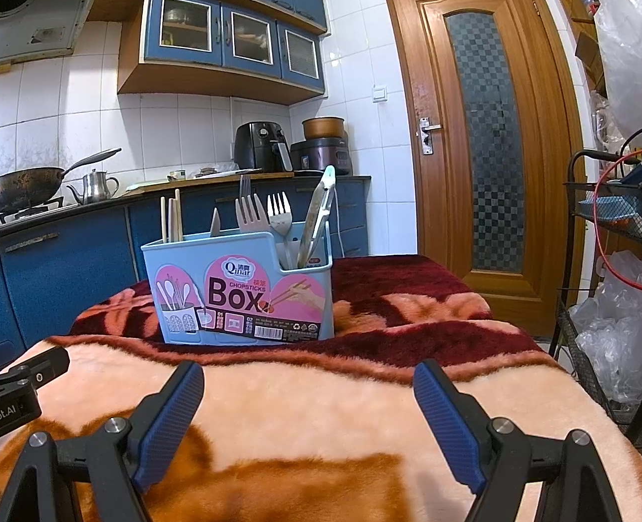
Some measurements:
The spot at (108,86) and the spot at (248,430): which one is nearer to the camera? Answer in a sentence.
Measured from the camera, the closer of the spot at (108,86) and the spot at (248,430) is the spot at (248,430).

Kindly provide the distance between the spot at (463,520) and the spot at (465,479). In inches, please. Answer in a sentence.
The spot at (463,520) and the spot at (465,479) sit about 2.7 inches from each other.

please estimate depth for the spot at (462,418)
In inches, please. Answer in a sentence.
Looking through the camera, the spot at (462,418) is about 2.8 inches away.

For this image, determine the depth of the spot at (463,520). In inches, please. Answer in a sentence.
The spot at (463,520) appears at a camera distance of 3.4 inches.

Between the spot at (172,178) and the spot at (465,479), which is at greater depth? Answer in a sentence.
Checking the spot at (172,178) against the spot at (465,479), the farther from the camera turns out to be the spot at (172,178).

